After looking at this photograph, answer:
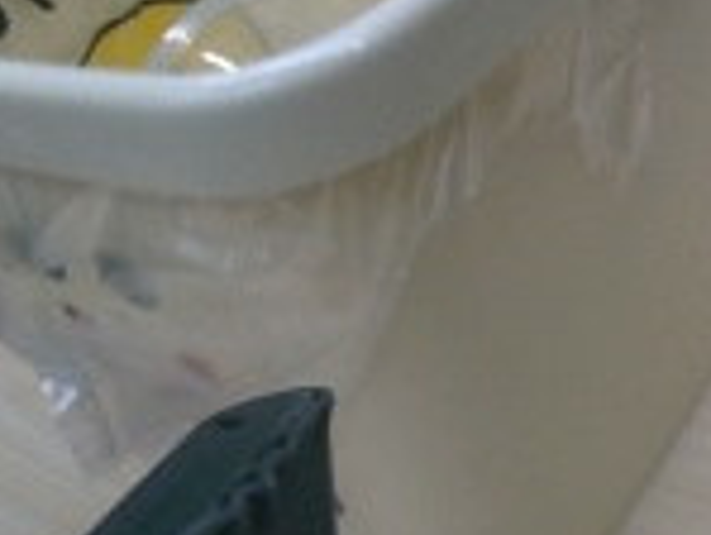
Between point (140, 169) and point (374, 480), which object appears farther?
point (374, 480)

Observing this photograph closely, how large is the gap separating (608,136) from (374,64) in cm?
6.9

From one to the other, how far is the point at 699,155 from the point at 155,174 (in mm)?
135

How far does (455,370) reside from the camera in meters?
0.19

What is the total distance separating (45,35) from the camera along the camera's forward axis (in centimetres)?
28.1

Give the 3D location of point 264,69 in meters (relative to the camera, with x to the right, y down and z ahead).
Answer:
(-0.011, -0.026, 0.149)

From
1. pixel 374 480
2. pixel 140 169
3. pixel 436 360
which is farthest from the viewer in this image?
pixel 374 480

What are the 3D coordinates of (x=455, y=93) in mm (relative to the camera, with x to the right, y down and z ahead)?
(15, -26, 158)

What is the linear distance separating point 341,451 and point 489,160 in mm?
68

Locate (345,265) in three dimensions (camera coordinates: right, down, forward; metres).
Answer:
(-0.001, 0.000, 0.167)

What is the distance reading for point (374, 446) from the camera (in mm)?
202

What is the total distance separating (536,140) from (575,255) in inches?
1.22

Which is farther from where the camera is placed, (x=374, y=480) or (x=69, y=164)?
(x=374, y=480)

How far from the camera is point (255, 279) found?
0.557ft

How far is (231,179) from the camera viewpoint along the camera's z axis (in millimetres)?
156

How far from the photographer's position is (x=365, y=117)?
150mm

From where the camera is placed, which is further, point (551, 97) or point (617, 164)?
point (617, 164)

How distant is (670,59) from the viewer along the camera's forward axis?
21.6cm

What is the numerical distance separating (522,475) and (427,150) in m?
0.08

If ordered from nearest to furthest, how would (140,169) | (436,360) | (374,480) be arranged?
(140,169) < (436,360) < (374,480)

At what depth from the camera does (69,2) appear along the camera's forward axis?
0.29m

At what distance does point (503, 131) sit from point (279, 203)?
4.1 cm

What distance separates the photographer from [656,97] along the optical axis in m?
0.21
